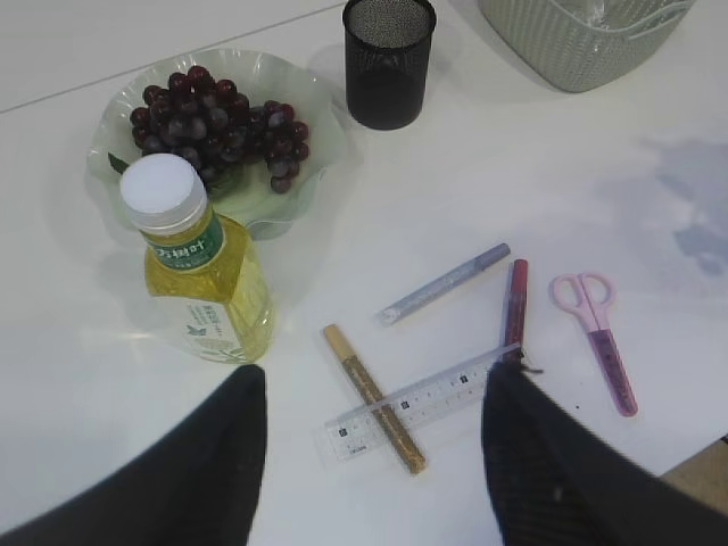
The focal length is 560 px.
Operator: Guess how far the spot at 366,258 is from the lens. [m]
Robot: 0.495 metres
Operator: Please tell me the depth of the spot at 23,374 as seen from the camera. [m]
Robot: 0.445 metres
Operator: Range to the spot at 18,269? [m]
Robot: 0.490 metres
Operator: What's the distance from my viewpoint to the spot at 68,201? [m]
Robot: 0.524 metres
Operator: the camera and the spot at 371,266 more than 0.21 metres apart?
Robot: yes
